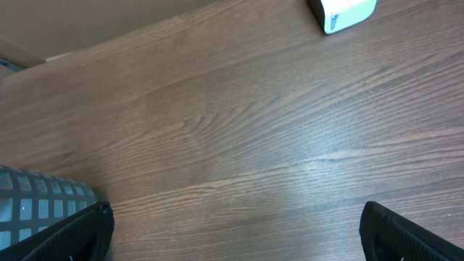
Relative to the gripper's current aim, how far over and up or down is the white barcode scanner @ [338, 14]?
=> 176 mm to the right, 76 mm up
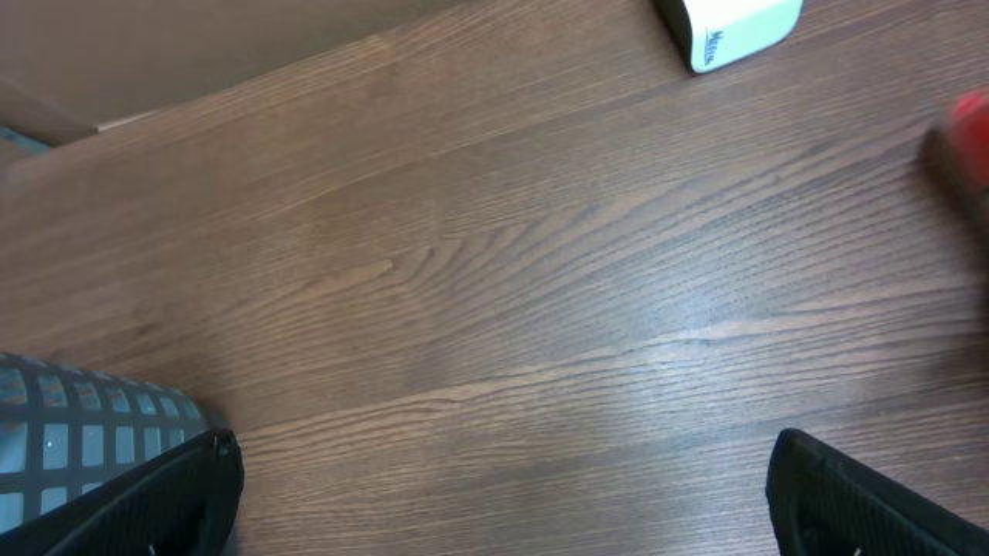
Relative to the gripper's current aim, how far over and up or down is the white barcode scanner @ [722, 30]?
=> 176 mm to the right, 76 mm up
